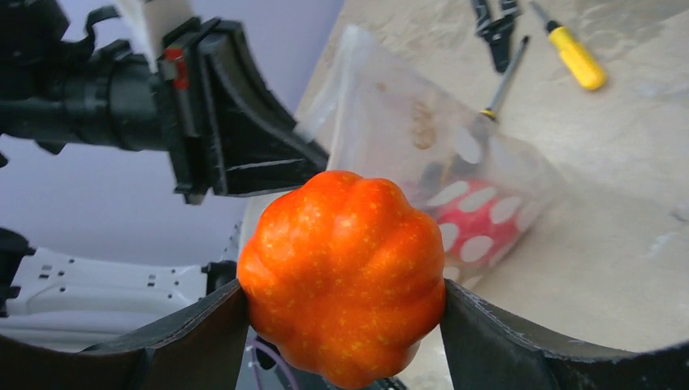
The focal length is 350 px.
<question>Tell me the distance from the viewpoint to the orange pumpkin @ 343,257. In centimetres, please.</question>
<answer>roughly 11.1 centimetres</answer>
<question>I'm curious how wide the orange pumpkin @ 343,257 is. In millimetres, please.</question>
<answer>roughly 68 millimetres</answer>
